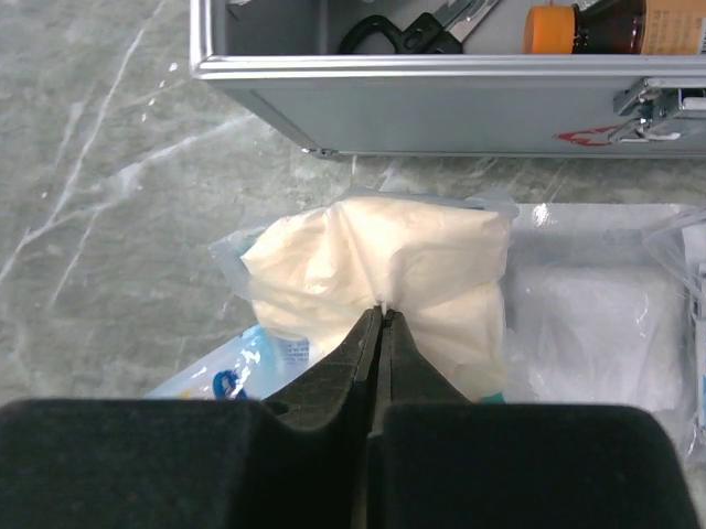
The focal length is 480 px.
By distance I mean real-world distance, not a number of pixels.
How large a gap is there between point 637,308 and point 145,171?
0.813ft

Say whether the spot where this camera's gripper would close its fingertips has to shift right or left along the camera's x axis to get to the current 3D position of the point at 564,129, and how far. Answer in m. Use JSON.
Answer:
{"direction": "right", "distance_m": 0.066}

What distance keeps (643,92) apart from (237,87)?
0.103 meters

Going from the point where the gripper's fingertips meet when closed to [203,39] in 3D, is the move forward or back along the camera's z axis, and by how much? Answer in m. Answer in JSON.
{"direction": "back", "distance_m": 0.029}

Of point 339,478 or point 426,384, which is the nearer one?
point 339,478

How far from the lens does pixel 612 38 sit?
0.173 meters

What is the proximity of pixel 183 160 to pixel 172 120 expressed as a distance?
2.1 centimetres

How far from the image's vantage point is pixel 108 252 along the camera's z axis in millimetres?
260

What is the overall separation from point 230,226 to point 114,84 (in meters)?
0.094

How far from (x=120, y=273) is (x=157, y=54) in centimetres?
11.3

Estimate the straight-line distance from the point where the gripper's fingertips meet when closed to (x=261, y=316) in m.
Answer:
0.041

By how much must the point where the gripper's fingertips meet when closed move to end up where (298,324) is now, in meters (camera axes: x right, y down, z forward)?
(-0.027, 0.002, 0.010)

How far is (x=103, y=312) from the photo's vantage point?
26.2 cm

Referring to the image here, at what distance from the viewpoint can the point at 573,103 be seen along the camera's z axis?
0.130m

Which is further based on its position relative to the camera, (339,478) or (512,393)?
(512,393)

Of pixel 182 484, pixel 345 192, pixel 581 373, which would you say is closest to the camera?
pixel 182 484

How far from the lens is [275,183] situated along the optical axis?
9.58 inches

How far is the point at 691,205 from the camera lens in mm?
208

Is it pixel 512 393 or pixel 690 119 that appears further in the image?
pixel 512 393

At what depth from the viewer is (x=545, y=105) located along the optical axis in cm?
13.4

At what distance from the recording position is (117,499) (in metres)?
0.031

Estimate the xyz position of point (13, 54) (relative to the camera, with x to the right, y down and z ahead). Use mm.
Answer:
(-174, -109, 263)

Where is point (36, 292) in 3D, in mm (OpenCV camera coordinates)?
(-165, 15, 268)

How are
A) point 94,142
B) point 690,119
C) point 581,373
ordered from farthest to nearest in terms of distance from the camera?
point 94,142, point 581,373, point 690,119

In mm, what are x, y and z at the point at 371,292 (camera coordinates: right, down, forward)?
(6, 8, 143)

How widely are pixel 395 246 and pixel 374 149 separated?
0.327 feet

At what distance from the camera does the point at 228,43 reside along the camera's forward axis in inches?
4.91
